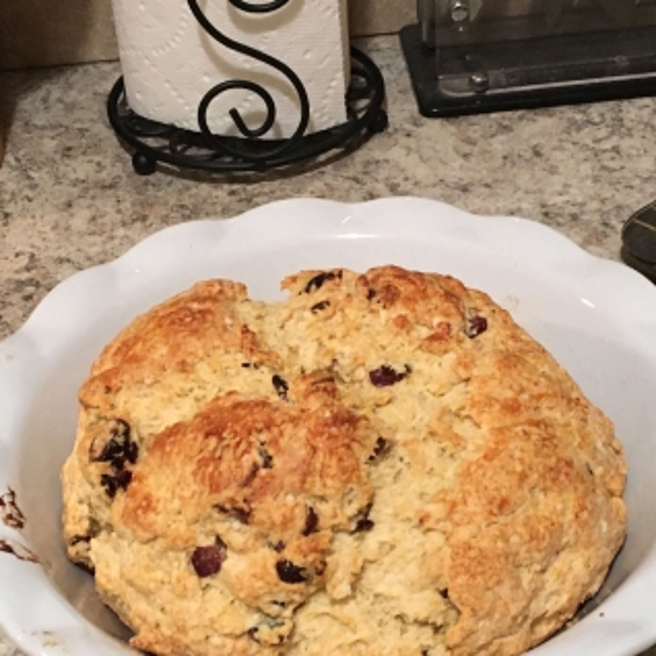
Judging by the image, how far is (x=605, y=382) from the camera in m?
0.65

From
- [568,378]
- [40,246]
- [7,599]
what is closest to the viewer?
[7,599]

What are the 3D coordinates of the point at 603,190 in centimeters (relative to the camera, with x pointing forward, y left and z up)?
(93, -22, 11)

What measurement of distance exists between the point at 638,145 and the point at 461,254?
1.11ft

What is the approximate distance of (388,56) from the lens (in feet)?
3.61

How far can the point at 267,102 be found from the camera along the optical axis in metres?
0.94

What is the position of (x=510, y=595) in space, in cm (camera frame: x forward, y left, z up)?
(51, -8, -12)

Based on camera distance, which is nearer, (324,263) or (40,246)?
(324,263)

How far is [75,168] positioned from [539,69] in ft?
1.33

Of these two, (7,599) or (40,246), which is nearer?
(7,599)

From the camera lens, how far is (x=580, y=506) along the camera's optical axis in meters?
0.54

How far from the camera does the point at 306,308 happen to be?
64 cm

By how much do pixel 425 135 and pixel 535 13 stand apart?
14cm

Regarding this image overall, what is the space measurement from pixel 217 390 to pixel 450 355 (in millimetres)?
119

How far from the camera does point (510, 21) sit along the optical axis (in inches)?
40.1

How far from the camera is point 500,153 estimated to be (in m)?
0.97

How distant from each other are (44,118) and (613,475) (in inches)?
26.4

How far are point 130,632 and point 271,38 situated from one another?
52cm

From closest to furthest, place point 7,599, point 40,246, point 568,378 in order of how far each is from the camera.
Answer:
1. point 7,599
2. point 568,378
3. point 40,246

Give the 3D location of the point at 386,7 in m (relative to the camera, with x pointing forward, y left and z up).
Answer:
(1.11, -0.06, 0.30)

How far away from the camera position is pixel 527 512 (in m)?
0.53

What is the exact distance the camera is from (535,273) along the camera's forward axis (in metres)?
0.68
